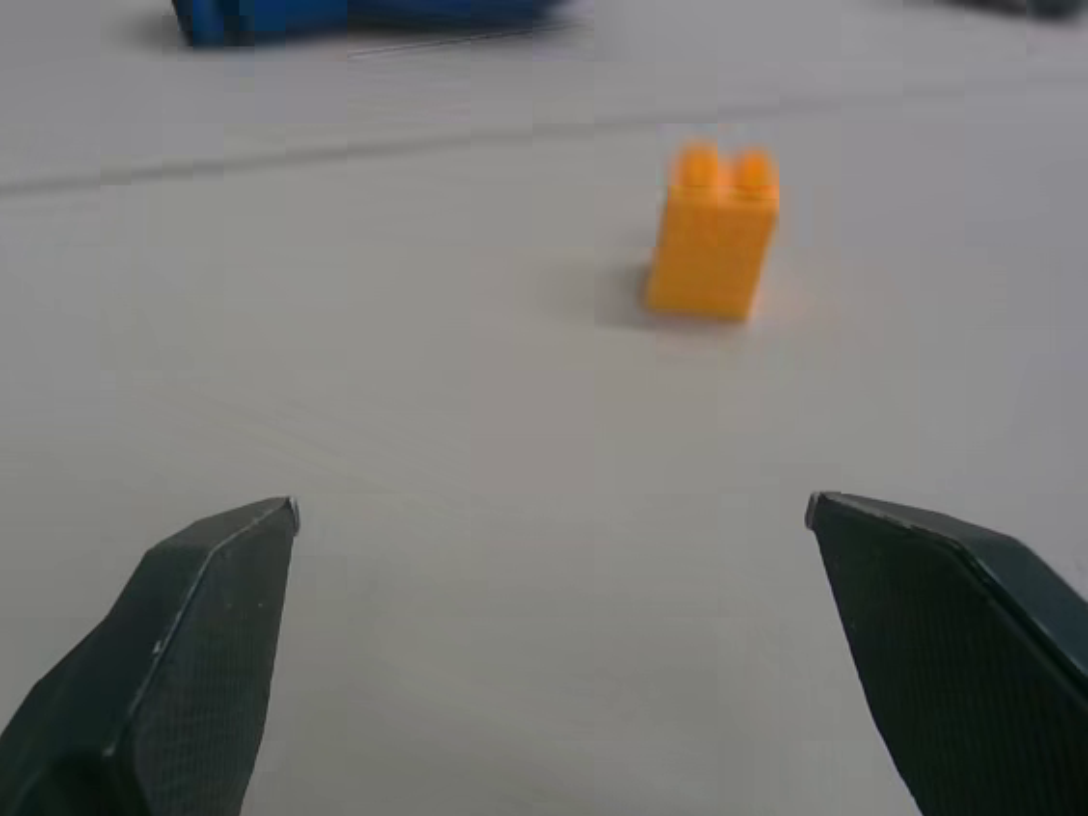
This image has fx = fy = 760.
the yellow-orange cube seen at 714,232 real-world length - 46 millimetres
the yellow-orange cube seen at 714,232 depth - 211 millimetres
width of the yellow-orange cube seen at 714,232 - 31 millimetres
